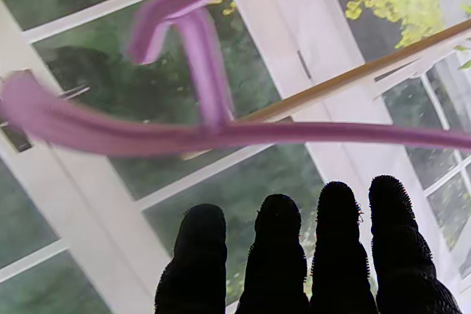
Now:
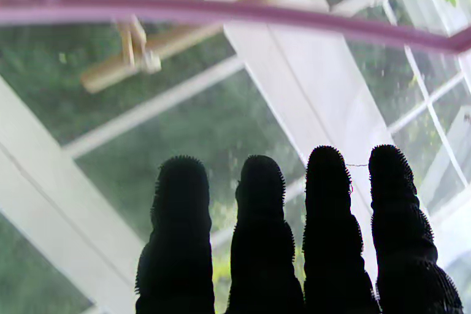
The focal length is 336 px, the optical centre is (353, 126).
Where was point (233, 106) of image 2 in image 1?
[286, 167]
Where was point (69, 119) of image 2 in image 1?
[144, 176]
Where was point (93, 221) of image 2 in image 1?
[152, 270]
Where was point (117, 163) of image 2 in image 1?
[180, 216]
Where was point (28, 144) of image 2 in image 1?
[108, 197]
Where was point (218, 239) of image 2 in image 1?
hidden
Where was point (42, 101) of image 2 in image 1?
[126, 159]
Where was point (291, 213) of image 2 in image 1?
hidden
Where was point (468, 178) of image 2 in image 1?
out of view
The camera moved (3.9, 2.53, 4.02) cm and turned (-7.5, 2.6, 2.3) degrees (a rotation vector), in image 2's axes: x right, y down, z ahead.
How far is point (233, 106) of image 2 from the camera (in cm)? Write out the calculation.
Same point in image 1: (286, 167)
Lens distortion: small
Without the rotation = (286, 167) rotated by (7.5, -2.6, -2.3) degrees = (271, 126)
Shift in x = 271 − 233 = 38 px
Pixels from centre = 271 − 353 = -82 px
Depth = (focal length × move right − pixels from centre × move ahead) / shift = (336 × 3.9 − (-82) × 4.02) / 38 = (1310.4 − (-329.64)) / 38 = 1640.04 / 38 = 43.2 cm
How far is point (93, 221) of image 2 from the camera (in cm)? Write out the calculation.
Same point in image 1: (152, 270)
Lens distortion: small
Without the rotation = (152, 270) rotated by (7.5, -2.6, -2.3) degrees = (146, 232)
Shift in x = 146 − 93 = 53 px
Pixels from centre = 146 − 353 = -207 px
Depth = (focal length × move right − pixels from centre × move ahead) / shift = (336 × 3.9 − (-207) × 4.02) / 53 = (1310.4 − (-832.14)) / 53 = 2142.54 / 53 = 40.4 cm
